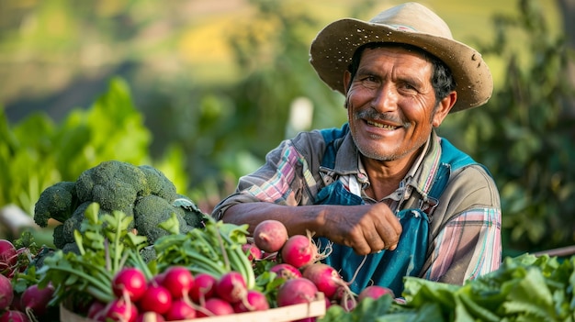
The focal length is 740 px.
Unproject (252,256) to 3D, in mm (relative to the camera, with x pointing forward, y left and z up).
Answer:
(2377, 113, -306)

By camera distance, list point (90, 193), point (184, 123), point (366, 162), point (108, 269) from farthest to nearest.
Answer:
point (184, 123) > point (366, 162) > point (90, 193) > point (108, 269)

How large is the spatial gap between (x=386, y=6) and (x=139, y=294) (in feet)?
28.0

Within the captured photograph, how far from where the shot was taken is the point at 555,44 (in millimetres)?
6426

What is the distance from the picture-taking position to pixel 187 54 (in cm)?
1069

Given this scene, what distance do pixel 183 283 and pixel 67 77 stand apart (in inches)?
360

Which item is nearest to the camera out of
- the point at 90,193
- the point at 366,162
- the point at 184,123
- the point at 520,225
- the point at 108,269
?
the point at 108,269

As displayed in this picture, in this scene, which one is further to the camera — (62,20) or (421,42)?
(62,20)

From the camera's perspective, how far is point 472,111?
263 inches

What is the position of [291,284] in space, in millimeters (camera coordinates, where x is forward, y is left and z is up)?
(2102, -12, -352)

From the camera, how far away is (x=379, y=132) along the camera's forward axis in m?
2.97

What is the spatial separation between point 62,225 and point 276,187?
89cm

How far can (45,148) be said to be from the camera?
7.36 meters

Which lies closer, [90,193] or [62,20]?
[90,193]

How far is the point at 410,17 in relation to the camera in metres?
2.96

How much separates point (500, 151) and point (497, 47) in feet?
3.04

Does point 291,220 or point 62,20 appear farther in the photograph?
point 62,20

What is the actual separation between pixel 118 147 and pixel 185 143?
280cm

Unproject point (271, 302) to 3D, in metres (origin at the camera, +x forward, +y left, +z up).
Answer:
(2.17, 0.05, -0.41)

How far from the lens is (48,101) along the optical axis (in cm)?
1048

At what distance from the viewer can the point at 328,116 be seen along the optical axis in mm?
8812

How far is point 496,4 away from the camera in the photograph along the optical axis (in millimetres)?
10102

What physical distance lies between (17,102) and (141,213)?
8.54 m
